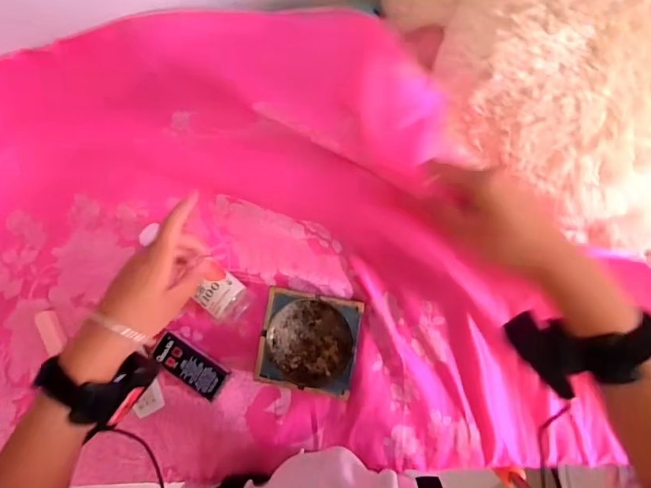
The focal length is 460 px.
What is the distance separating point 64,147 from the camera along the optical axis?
2.383 ft

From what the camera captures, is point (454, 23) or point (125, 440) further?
point (125, 440)

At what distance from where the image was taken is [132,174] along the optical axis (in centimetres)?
72.5

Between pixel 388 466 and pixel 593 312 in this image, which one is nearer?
pixel 593 312

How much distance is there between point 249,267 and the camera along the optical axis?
2.333 feet

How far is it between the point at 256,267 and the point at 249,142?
7.56 inches

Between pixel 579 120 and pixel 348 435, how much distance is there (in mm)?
497

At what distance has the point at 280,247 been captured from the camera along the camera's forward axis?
70.8 centimetres

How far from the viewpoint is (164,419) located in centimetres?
69.1

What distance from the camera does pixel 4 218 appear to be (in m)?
0.731

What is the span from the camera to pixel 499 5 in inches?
19.11

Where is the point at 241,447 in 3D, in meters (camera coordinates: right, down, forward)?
(-0.126, 0.301, 0.673)

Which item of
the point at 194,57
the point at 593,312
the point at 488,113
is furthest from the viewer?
the point at 194,57

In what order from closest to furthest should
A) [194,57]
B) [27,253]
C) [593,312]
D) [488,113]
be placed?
[593,312]
[488,113]
[194,57]
[27,253]

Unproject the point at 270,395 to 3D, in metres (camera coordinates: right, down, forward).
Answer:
(-0.085, 0.230, 0.696)

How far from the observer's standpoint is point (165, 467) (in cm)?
68.1

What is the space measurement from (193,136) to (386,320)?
407mm

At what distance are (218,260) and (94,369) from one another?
0.367 meters

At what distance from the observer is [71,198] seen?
2.417ft

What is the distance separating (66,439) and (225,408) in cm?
38.1

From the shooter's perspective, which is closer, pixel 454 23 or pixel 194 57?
pixel 454 23

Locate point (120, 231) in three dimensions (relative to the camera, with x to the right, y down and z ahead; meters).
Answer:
(-0.334, -0.020, 0.724)

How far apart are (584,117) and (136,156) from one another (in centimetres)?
60.7
